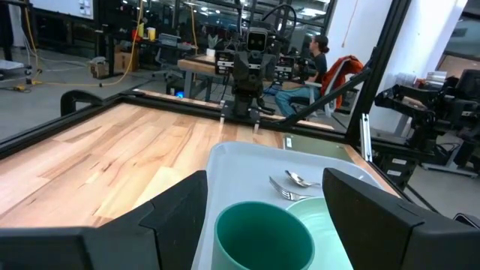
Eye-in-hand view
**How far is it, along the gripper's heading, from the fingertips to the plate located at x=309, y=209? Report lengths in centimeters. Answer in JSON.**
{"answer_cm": 21.6}

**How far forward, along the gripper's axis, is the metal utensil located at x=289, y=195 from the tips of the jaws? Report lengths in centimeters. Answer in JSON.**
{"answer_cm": 27.9}

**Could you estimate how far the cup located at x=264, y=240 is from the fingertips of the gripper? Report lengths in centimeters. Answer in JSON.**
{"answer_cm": 14.5}

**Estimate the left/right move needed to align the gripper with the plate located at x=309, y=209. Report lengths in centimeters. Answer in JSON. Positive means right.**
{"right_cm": 9.2}

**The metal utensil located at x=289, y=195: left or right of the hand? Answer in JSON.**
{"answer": "right"}

